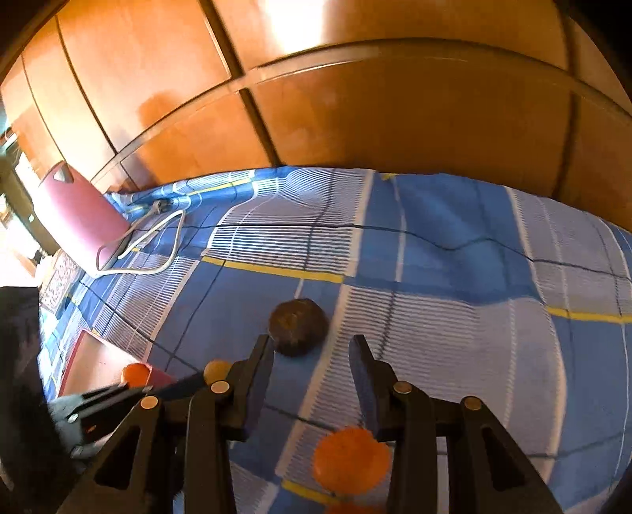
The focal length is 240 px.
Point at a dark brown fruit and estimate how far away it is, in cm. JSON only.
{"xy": [297, 325], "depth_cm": 15.9}
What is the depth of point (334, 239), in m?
0.204
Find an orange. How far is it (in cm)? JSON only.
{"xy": [350, 461], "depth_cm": 9.2}
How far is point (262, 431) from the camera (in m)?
0.138
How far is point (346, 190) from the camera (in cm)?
23.0
